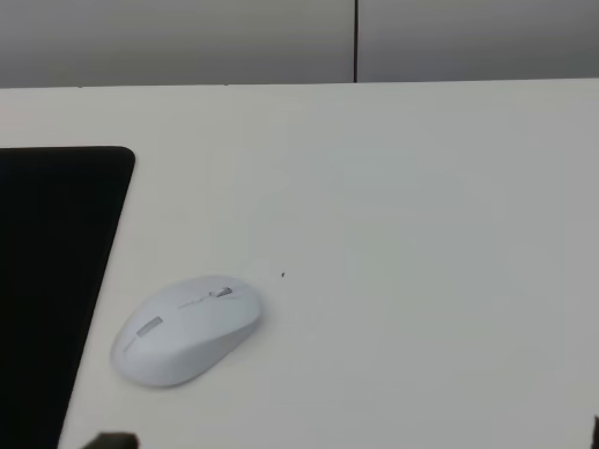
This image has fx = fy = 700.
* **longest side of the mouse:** 3.9 in
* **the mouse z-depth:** 17.8 in
